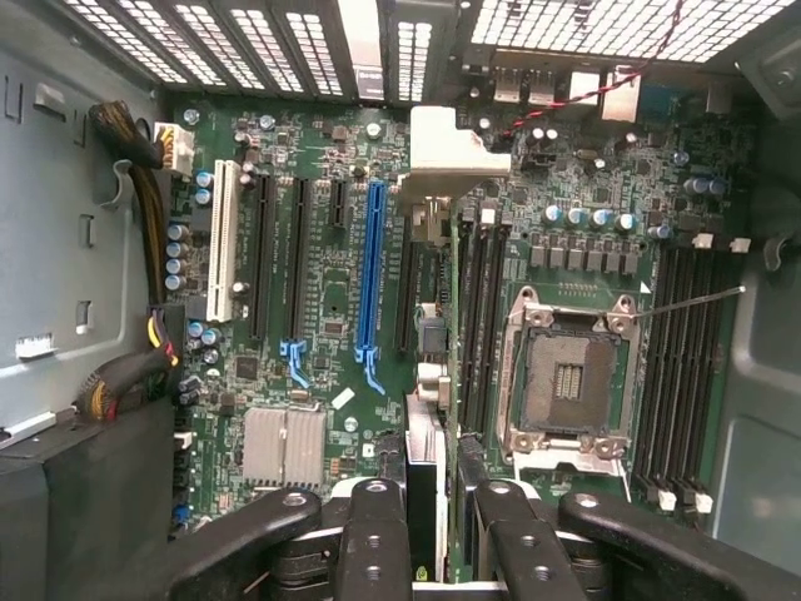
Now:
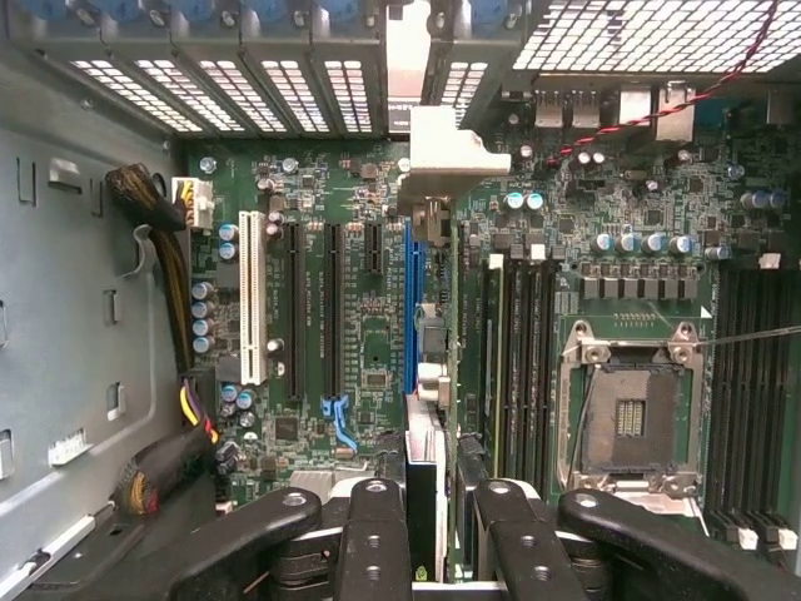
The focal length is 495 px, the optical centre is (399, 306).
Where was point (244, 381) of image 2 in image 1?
[209, 317]
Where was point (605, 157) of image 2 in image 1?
[558, 134]
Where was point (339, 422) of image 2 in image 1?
[294, 362]
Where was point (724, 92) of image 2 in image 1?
[667, 79]
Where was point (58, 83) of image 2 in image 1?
[49, 17]
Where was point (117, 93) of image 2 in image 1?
[103, 33]
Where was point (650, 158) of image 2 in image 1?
[602, 139]
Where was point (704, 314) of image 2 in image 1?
[643, 289]
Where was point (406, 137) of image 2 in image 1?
[376, 103]
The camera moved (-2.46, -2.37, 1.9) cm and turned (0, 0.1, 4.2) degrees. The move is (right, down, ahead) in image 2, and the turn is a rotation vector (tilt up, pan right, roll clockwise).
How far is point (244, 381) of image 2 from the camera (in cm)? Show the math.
Match in image 1: (209, 317)
Lens distortion: small
Without the rotation = (209, 317) rotated by (0, -0.1, -4.2) degrees = (209, 331)
Parallax in y = 331 - 381 = -50 px
Pixels from centre = 331 - 306 = 25 px
Depth = (focal length * move down - pixels from centre * move ahead) / parallax = (495 * (-2.37) - 25 * 1.9) / (-50) = (-1173.15 - 47.5) / (-50) = -1220.65 / (-50) = 24.4 cm
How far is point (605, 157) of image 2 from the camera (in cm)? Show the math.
Match in image 1: (558, 134)
Lens distortion: small
Without the rotation = (558, 134) rotated by (0, -0.1, -4.2) degrees = (544, 123)
Parallax in x = 544 - 605 = -61 px
Pixels from centre = 544 - 399 = 145 px
Depth = (focal length * move right - pixels from centre * move ahead) / parallax = (495 * (-2.46) - 145 * 1.9) / (-61) = (-1217.7 - 275.5) / (-61) = -1493.2 / (-61) = 24.5 cm
